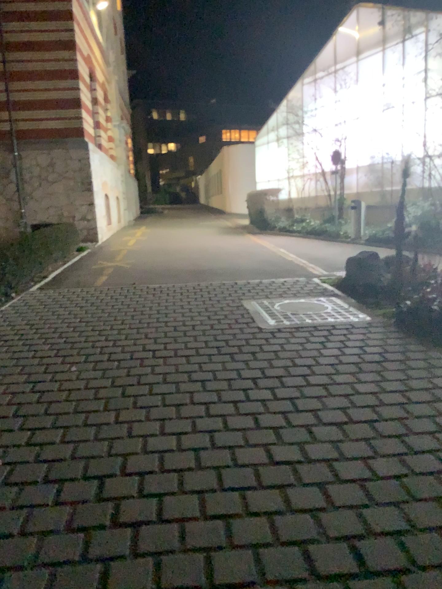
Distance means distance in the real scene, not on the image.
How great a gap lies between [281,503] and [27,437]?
1.61 meters

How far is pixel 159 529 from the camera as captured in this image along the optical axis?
209 cm

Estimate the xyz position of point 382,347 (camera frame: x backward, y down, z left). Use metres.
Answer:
(-4.40, 0.54, -1.48)

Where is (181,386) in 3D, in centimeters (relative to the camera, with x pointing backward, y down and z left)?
(-363, 74, 29)

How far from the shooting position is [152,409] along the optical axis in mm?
3254

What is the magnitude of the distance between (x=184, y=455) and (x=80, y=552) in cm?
81

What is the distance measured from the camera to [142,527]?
2.11 m

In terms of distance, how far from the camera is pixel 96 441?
2.85 metres

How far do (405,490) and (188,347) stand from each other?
8.28 feet

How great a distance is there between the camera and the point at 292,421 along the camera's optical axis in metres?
3.06

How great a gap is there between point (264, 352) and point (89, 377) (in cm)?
153

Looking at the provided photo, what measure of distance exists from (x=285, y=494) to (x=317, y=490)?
0.54ft

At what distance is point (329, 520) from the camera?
213cm

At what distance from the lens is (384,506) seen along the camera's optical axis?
2.22 m

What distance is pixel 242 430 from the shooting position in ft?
9.70

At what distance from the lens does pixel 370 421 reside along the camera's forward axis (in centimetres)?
302

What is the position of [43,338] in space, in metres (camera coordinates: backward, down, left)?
(-4.90, 0.51, 1.79)
